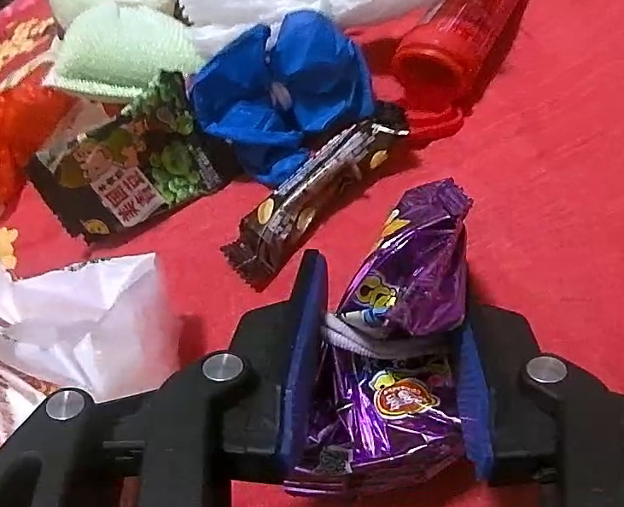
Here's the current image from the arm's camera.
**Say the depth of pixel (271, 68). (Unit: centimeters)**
It's about 19.1 cm away.

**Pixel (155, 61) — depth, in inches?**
Pixel (155, 61) sits about 8.9 in away.

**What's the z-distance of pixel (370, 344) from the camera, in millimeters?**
Around 104 mm.

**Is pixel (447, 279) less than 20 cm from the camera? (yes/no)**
yes

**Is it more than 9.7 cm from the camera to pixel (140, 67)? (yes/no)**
yes

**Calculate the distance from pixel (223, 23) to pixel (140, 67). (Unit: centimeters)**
My estimate is 4.4 cm.

